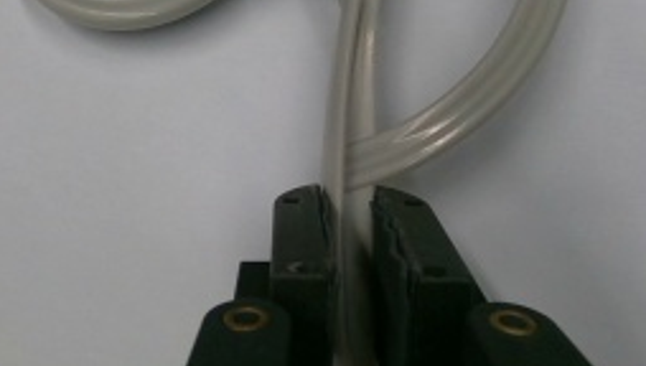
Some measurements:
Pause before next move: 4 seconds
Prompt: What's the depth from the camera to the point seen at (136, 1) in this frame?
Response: 114 mm

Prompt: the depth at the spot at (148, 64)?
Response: 136 mm

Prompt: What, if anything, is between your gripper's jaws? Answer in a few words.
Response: A grey, translucent, tube-like strand

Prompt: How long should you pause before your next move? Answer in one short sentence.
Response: I should pause for 4 seconds before my next move.

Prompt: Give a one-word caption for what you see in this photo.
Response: Tubing

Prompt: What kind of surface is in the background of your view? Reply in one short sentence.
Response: The background is a plain, pale grey surface.

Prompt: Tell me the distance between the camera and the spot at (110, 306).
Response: 115 mm

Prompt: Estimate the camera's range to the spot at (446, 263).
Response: 73 mm

